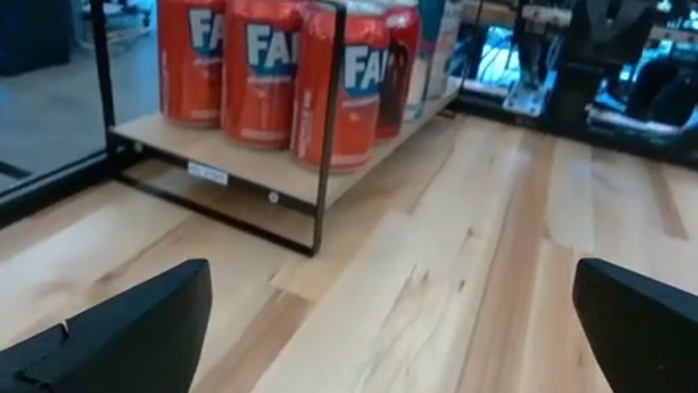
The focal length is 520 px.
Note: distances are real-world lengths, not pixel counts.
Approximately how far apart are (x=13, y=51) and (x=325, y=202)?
310.5 cm

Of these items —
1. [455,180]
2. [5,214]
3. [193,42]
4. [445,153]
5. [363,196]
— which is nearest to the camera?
[5,214]

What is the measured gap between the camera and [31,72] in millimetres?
2916

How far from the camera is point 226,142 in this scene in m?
0.43

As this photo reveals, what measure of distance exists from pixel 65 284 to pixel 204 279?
28.6 centimetres

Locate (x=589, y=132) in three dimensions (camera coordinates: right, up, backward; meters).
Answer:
(0.336, 0.089, -0.719)

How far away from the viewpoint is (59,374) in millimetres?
60

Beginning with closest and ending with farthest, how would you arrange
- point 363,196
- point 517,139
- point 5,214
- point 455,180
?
point 5,214 → point 363,196 → point 455,180 → point 517,139

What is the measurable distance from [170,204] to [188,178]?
0.04 m

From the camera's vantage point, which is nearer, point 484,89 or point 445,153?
point 445,153

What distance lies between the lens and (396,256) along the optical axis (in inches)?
16.34

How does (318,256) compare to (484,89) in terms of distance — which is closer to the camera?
(318,256)

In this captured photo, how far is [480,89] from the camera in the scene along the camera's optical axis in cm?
82.2

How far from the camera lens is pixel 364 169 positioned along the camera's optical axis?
446mm

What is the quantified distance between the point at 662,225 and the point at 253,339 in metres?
0.44

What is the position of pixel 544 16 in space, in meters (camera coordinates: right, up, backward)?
(0.206, 0.190, -0.541)

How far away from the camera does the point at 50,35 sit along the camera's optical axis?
296.8 cm

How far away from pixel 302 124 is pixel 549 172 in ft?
1.16

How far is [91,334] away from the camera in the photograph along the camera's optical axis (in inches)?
2.79

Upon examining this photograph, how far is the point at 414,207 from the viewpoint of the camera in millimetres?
492

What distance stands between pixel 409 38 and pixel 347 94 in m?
0.10

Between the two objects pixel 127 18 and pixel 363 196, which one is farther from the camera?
pixel 127 18

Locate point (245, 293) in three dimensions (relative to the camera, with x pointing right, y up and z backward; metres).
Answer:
(-0.071, -0.067, -0.355)
